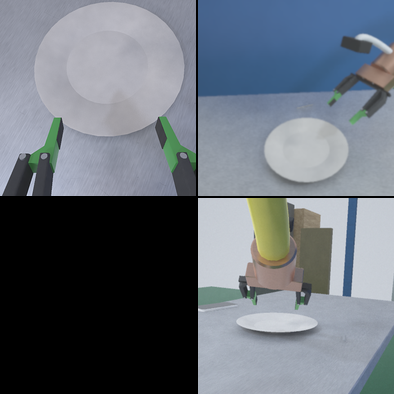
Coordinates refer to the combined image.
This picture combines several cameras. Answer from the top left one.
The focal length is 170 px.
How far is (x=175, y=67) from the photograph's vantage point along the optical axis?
0.235 m

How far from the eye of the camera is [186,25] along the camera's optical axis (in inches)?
10.57

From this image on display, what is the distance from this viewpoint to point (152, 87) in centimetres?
23.4

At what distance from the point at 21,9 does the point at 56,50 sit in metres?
0.118

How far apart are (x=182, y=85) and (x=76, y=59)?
15.4 cm

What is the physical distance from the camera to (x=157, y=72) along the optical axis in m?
0.239

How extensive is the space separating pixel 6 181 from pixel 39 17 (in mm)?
255

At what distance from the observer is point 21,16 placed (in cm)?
30.0

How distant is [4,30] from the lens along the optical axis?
0.293m

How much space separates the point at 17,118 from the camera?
0.803 ft

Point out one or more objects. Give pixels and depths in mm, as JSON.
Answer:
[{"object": "plate", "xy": [109, 69], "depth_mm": 252}]

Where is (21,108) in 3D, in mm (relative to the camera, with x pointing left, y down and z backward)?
(111, 15, -249)

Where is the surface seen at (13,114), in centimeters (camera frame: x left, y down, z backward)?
(12.0, 2.4, -24.7)

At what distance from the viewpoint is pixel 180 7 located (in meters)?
0.279
